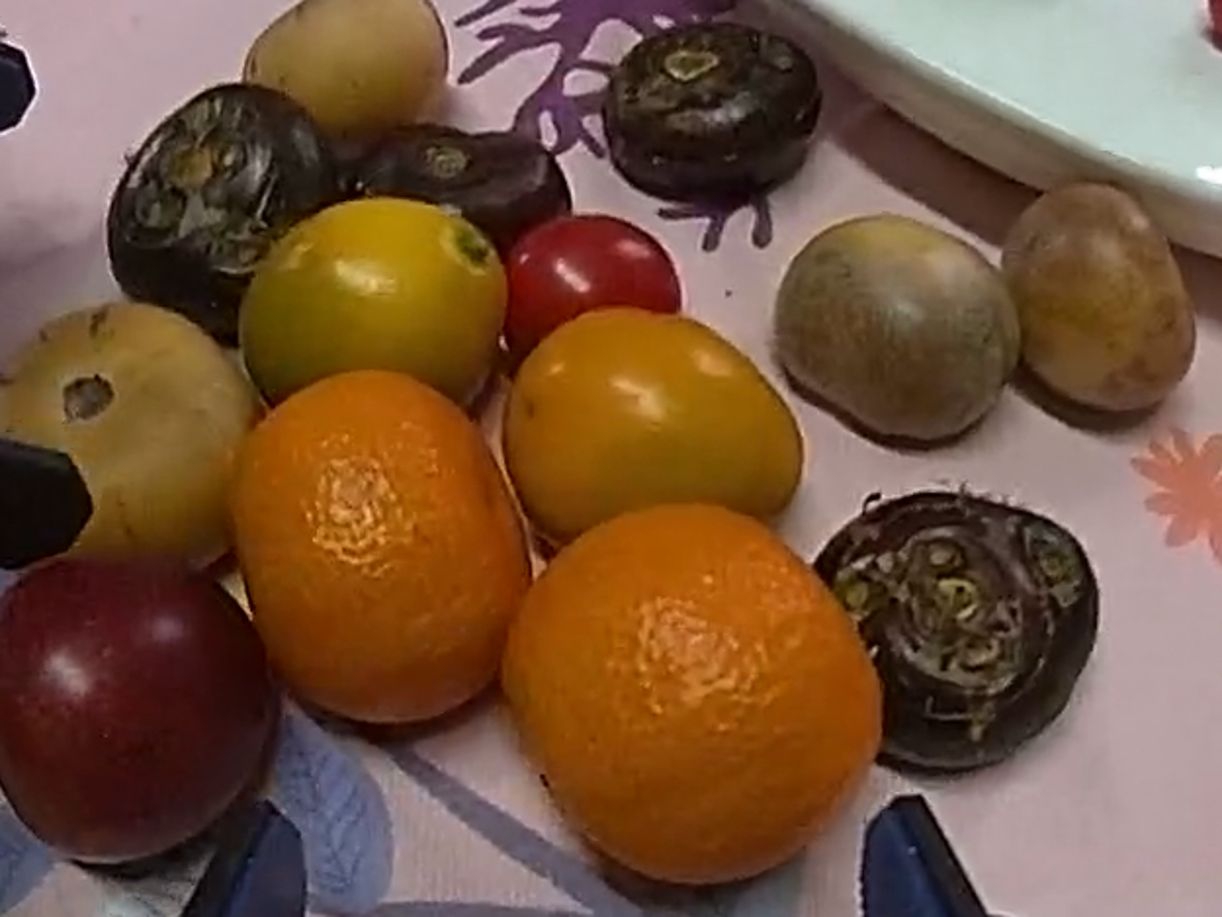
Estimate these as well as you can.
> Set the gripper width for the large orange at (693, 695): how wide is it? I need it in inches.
1.5 inches
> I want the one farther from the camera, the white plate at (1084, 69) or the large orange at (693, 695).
The white plate
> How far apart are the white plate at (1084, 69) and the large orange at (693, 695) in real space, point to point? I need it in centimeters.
22.0 centimeters
